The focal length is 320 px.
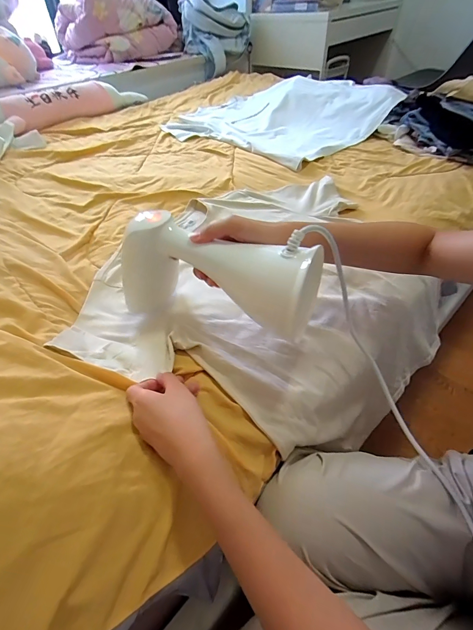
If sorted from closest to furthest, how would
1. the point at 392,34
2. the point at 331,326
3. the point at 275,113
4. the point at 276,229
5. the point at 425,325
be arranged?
the point at 276,229 < the point at 331,326 < the point at 425,325 < the point at 275,113 < the point at 392,34

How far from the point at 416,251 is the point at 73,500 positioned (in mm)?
485

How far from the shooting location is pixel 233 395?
39.1cm

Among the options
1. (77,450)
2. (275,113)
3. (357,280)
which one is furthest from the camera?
(275,113)

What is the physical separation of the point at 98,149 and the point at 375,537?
1144mm

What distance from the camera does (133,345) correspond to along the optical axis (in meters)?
0.441

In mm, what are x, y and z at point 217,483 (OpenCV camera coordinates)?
(-17, 145, 277)

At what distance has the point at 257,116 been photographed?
45.97 inches

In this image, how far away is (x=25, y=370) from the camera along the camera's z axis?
0.319 metres

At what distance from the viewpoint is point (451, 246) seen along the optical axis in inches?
15.56

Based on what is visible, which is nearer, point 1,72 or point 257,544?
point 257,544

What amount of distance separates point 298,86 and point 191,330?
1.125m

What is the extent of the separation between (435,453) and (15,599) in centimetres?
91.4

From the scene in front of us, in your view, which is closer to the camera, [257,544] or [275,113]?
[257,544]

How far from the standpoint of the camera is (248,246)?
38.1 centimetres

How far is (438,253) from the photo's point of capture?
0.408 metres

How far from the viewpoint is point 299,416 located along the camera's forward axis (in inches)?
15.97

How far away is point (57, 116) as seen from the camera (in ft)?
3.777

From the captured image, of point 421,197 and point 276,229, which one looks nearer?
point 276,229

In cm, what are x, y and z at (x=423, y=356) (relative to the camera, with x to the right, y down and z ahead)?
(38.2, 8.4, 66.9)

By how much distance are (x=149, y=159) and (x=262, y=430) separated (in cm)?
86.2

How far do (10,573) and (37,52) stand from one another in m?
2.146

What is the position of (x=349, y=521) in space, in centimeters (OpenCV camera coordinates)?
(11.6, 21.3, 33.8)
